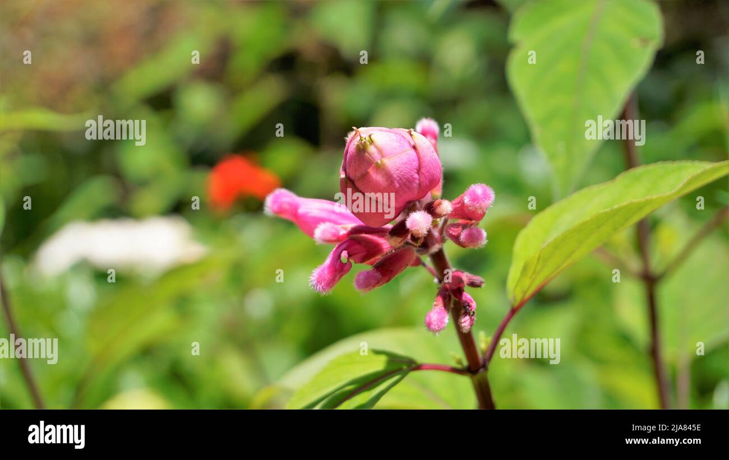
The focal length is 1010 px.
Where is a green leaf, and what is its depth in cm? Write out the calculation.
Location: (409, 386)
Edges: (286, 372), (469, 380)
Size in pixels = √((469 - 286)² + (380 - 372)²) = 183 px
Real size ≈ 6.0 cm
Depth = focal length · real size / size in pixels = 1010 · 6.0 / 183 = 33.1 cm
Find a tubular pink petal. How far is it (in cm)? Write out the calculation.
Location: (308, 211)
Edges: (265, 202), (360, 222)
Size in pixels = √((360 - 265)² + (222 - 202)²) = 97 px
Real size ≈ 2.7 cm
Depth = focal length · real size / size in pixels = 1010 · 2.7 / 97 = 28.1 cm
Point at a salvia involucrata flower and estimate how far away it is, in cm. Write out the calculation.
Location: (393, 217)
Edges: (280, 189), (483, 282)
Size in pixels = √((483 - 280)² + (282 - 189)²) = 223 px
Real size ≈ 5.9 cm
Depth = focal length · real size / size in pixels = 1010 · 5.9 / 223 = 26.7 cm
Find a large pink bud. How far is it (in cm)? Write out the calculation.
Location: (386, 172)
Edges: (346, 200), (430, 143)
Size in pixels = √((430 - 346)² + (200 - 143)²) = 102 px
Real size ≈ 2.6 cm
Depth = focal length · real size / size in pixels = 1010 · 2.6 / 102 = 25.7 cm
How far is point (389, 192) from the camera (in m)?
0.25
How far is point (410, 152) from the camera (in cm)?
25.5
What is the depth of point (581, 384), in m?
0.43
